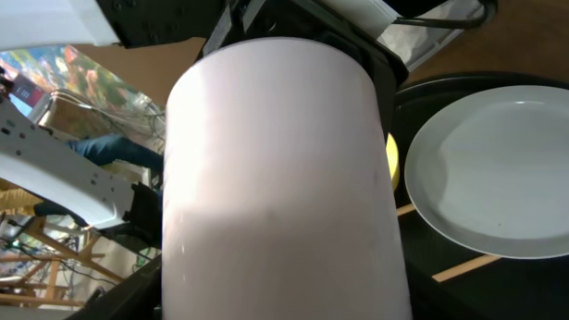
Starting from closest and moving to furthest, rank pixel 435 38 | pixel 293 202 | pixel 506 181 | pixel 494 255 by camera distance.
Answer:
pixel 293 202
pixel 494 255
pixel 506 181
pixel 435 38

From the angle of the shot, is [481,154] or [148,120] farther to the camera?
[148,120]

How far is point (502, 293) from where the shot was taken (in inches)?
10.71

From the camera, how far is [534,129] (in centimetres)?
31.1

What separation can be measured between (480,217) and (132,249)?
1.536 ft

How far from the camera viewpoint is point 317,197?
0.063 meters

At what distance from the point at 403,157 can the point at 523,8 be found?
9.88 inches

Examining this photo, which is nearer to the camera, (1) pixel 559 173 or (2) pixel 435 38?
(1) pixel 559 173

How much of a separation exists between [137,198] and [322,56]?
44.1 centimetres

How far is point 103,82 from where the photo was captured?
2605 mm

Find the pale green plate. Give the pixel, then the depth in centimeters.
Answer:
[506,168], 31.4 centimeters

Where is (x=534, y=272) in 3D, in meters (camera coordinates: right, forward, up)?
(0.221, 0.267, -0.100)

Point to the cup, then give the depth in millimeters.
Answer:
(279, 178), 64 millimeters

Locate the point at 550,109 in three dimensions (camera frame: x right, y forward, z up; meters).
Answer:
(0.268, 0.303, 0.051)

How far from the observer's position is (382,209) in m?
0.072

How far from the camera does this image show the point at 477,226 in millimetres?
306

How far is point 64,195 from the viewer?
0.355 meters

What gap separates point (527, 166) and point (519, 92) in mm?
80

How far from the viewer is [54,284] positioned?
6.931 feet
